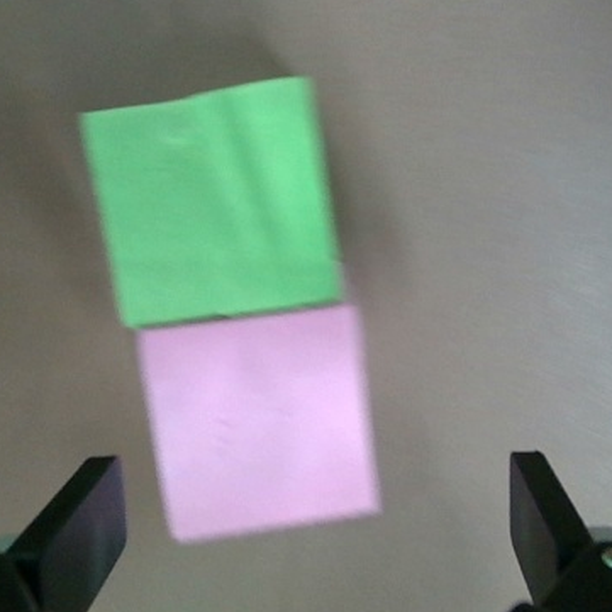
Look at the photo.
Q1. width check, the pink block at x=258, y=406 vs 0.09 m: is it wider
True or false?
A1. false

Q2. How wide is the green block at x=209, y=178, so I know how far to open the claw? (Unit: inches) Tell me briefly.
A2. Edge to edge, the green block at x=209, y=178 spans 2.4 in.

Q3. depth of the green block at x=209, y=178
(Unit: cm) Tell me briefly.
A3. The green block at x=209, y=178 lies at roughly 17.1 cm from the camera.

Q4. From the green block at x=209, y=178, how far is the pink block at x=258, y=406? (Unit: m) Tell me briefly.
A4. distance from the green block at x=209, y=178 to the pink block at x=258, y=406 is roughly 0.065 m

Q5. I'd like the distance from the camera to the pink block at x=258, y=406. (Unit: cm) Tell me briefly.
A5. Seen from the camera, the pink block at x=258, y=406 lies at a depth of 18.4 cm.

